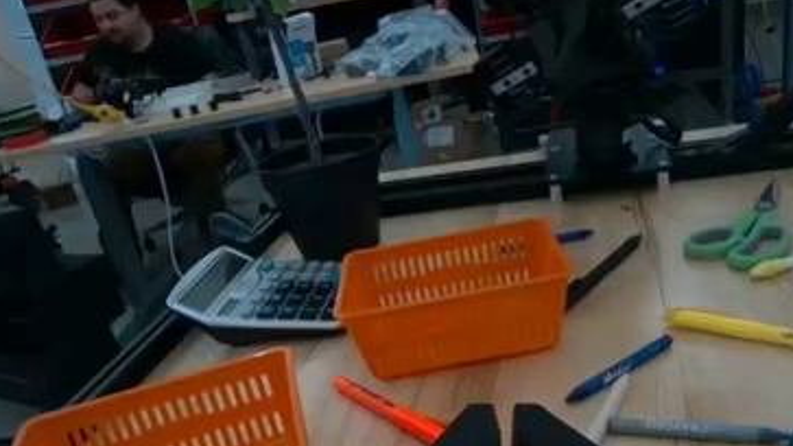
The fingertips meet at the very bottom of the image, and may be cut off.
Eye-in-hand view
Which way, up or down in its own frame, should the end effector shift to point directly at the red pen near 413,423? Down.
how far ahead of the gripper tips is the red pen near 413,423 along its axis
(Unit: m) 0.275 m.
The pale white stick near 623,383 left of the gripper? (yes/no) No.
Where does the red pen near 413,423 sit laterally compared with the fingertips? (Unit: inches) 1.3 in left.
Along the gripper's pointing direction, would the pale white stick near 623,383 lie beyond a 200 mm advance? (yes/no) Yes.
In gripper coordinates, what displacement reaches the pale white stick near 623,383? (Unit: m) 0.092 m right, 0.123 m down, 0.286 m forward.
